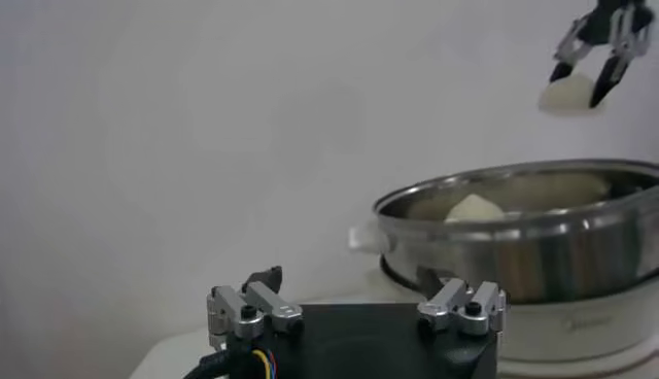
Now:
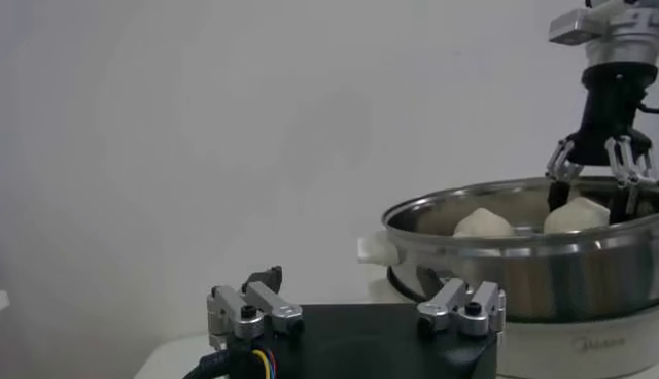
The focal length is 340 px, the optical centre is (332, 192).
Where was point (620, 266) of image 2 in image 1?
[607, 244]
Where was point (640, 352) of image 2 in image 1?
[628, 328]
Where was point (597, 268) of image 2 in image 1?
[585, 247]
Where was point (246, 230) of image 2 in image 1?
[240, 224]
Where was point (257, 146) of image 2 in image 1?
[248, 140]
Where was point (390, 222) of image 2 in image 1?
[382, 211]
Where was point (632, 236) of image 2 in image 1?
[619, 214]
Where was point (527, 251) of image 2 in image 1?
[517, 234]
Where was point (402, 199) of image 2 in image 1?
[393, 188]
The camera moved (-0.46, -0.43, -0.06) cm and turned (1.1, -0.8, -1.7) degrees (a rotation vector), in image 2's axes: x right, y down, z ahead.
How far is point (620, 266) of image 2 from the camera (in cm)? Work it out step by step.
Same point in image 1: (607, 244)
Lens distortion: small
Without the rotation = (607, 244) rotated by (-1.1, 0.8, 1.7) degrees = (614, 260)
Shift in x = 614 - 620 = -6 px, too small to triangulate
Estimated depth: about 24.7 cm
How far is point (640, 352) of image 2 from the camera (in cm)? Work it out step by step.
Same point in image 1: (628, 328)
Lens distortion: small
Without the rotation = (628, 328) rotated by (-1.1, 0.8, 1.7) degrees = (635, 346)
Shift in y = 346 - 352 = -6 px, too small to triangulate
Estimated depth: about 27.0 cm
